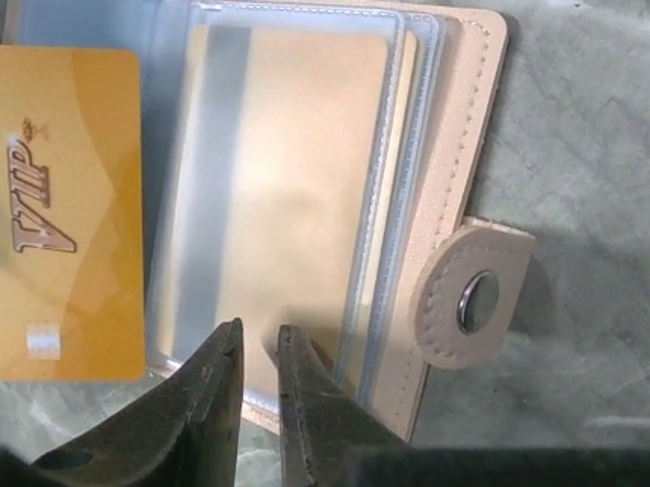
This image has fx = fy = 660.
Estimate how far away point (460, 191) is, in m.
0.134
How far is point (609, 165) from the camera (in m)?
0.122
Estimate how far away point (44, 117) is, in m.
0.156
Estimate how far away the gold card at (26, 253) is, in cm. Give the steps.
Physical size ≈ 8.5 cm
Endpoints: (22, 47), (29, 378)
Size in the image = √((29 - 22)² + (378 - 47)²) = 331 px
Depth = focal length × physical size / size in the image = 660 × 8.5 / 331 = 16.9 cm
